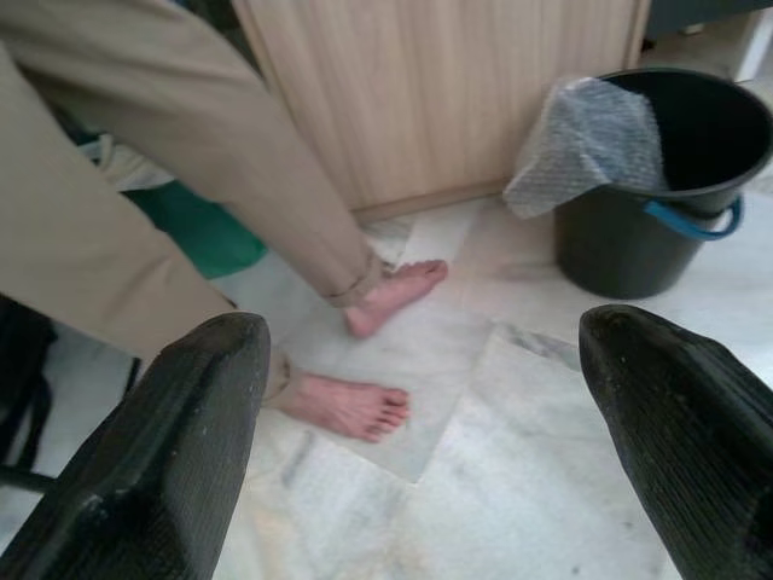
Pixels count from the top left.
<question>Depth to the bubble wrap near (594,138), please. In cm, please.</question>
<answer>Maybe 69 cm.</answer>
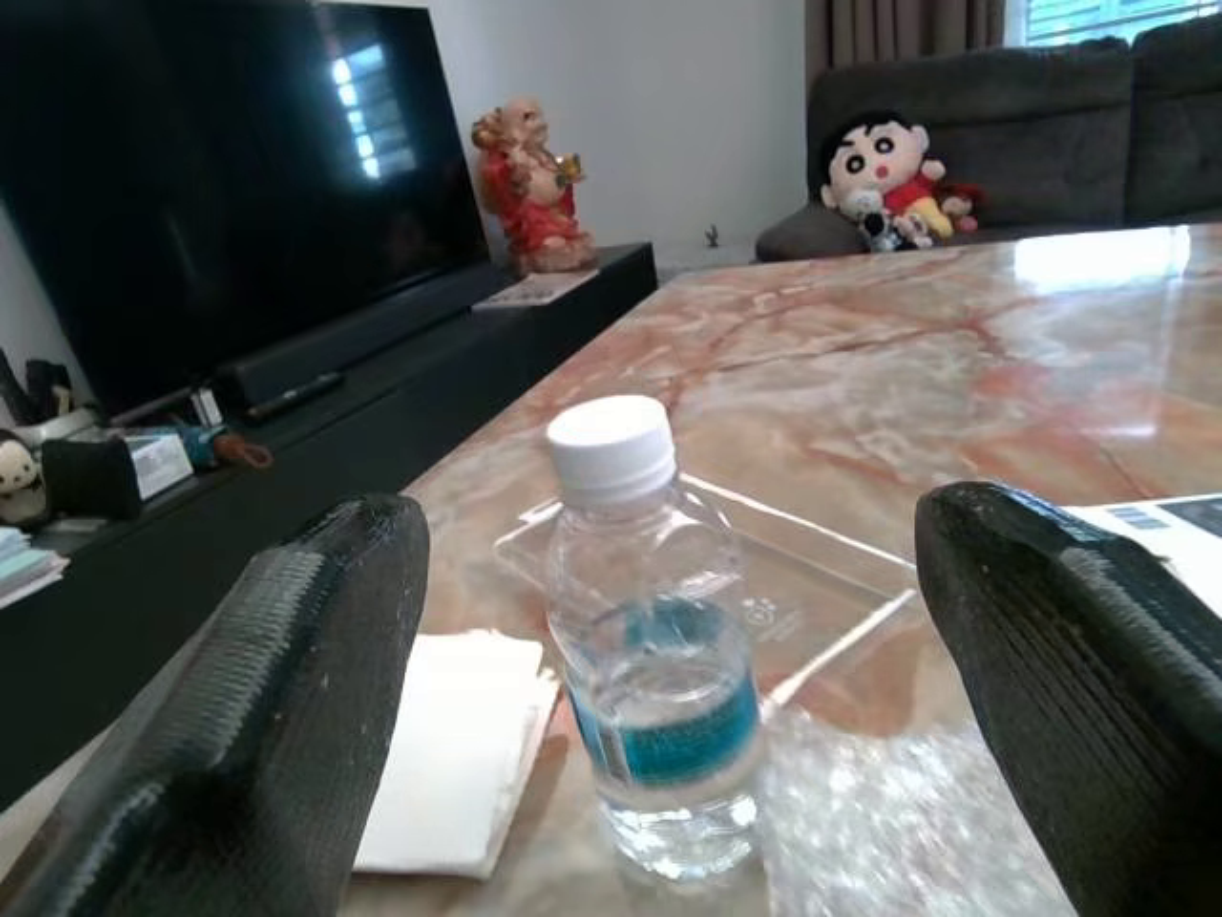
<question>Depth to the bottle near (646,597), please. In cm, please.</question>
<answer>Maybe 20 cm.</answer>
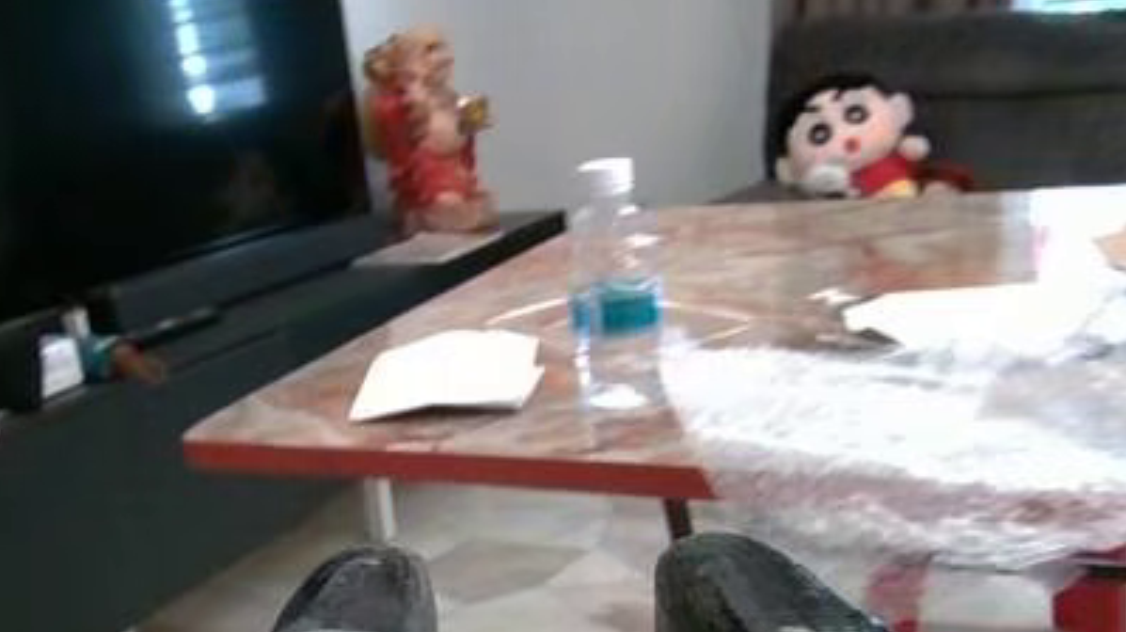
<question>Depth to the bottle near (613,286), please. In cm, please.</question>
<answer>Maybe 64 cm.</answer>
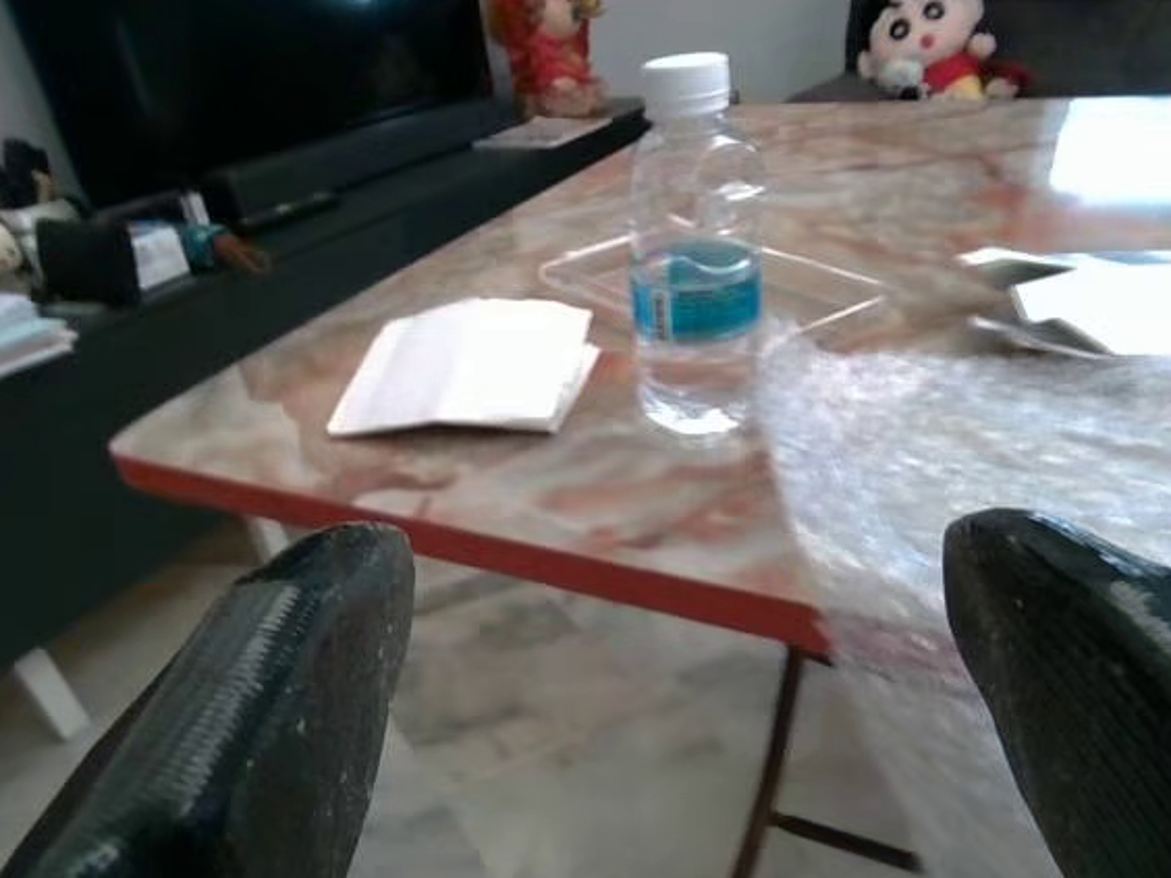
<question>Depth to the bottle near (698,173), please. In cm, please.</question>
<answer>Maybe 30 cm.</answer>
